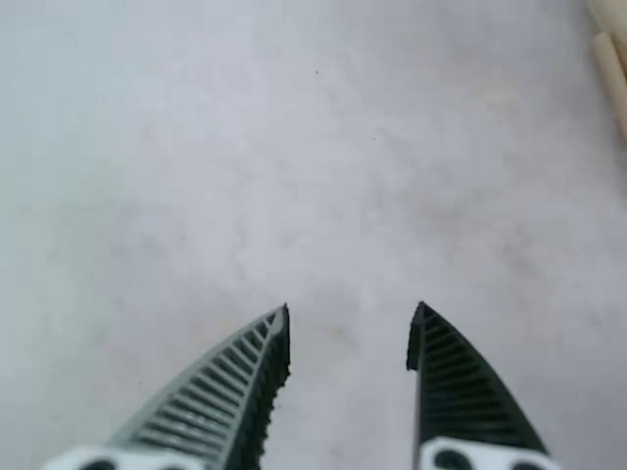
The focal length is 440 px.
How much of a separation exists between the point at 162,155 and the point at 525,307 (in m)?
0.153

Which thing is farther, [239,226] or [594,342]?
[239,226]

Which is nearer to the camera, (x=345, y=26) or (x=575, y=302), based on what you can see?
(x=575, y=302)

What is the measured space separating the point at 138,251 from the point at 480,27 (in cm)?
16.0

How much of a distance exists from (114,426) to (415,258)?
13.7 centimetres

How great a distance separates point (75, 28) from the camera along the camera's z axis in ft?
0.685

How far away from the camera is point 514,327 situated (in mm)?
149

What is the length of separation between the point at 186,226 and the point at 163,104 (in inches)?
2.20

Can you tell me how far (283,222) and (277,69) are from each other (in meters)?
0.064

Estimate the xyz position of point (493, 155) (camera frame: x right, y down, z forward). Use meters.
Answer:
(0.064, -0.029, 0.158)

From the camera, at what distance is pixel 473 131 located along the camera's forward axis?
0.161 m

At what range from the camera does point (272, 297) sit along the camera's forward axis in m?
0.170

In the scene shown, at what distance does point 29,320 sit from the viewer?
19.3 cm

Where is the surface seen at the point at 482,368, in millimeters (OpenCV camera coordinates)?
(41, 32, 107)

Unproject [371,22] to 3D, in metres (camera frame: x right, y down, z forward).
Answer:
(0.023, -0.084, 0.175)

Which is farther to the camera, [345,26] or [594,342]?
[345,26]

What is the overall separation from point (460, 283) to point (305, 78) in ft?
0.328

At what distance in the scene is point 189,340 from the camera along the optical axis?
0.575ft

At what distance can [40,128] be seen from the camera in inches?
8.10

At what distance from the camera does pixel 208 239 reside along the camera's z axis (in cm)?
17.9

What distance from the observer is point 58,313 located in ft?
0.626
